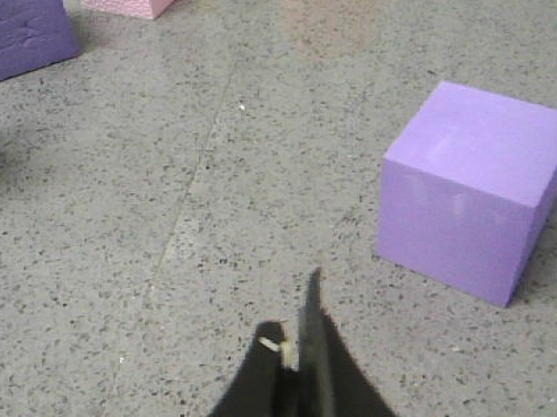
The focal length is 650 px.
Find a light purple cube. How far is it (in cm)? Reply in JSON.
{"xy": [473, 187], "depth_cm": 23.8}
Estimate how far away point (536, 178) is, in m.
0.238
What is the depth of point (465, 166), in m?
0.245
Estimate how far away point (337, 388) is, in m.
0.088
